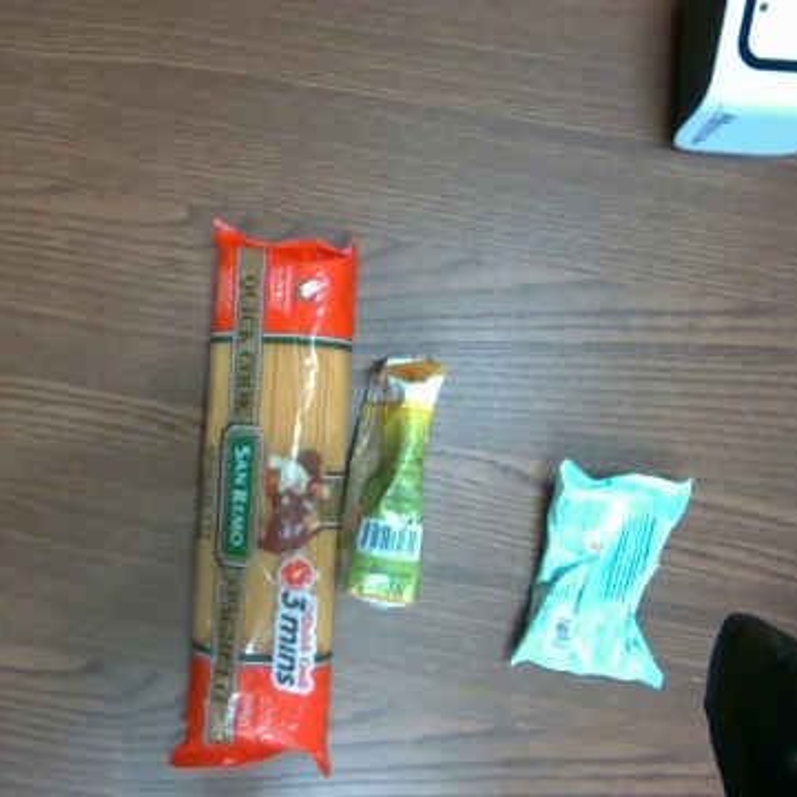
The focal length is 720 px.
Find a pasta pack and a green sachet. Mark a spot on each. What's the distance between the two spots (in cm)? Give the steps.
Pasta pack: pixel (268, 521), depth ≈ 40.2 cm
Green sachet: pixel (392, 481), depth ≈ 38.8 cm
Difference across the image ≈ 7.2 cm
Depth difference = 40.2 - 38.8 = 1.4 cm
Distance = √(difference across the image² + depth difference²) = √(7.2² + 1.4²) = 7.3 cm
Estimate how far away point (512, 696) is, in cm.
43.8
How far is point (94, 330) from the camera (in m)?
0.443
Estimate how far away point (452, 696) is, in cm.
43.8
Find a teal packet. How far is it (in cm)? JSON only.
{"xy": [607, 570], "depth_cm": 42.1}
